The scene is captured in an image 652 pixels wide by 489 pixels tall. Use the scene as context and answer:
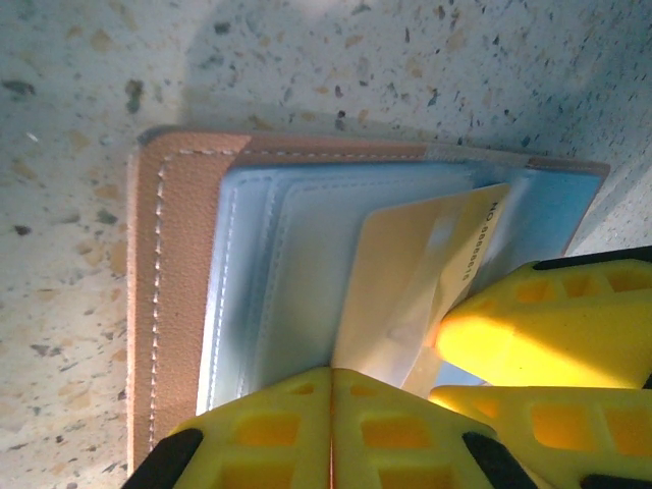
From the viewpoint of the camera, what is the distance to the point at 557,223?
0.453 feet

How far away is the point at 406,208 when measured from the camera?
0.084 m

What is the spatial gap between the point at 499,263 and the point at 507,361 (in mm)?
30

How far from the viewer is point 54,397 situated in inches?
2.61

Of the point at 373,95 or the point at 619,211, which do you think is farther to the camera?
the point at 619,211

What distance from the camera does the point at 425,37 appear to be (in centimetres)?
7.5

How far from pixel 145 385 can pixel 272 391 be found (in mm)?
24

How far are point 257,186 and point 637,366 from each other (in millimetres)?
107

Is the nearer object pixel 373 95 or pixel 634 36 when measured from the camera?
pixel 373 95

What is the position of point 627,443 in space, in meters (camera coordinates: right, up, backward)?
(0.056, -0.037, -0.073)

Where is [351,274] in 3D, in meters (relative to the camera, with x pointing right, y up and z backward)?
(0.005, -0.006, -0.082)

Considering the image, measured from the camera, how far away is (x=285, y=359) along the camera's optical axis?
8.1cm

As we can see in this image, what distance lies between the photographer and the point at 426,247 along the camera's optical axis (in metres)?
0.095

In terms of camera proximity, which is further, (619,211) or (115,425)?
(619,211)

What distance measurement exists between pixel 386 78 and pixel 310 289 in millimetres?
43

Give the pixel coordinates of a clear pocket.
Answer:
(408, 265)

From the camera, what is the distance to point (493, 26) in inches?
3.32

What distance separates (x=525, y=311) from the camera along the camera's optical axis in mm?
109
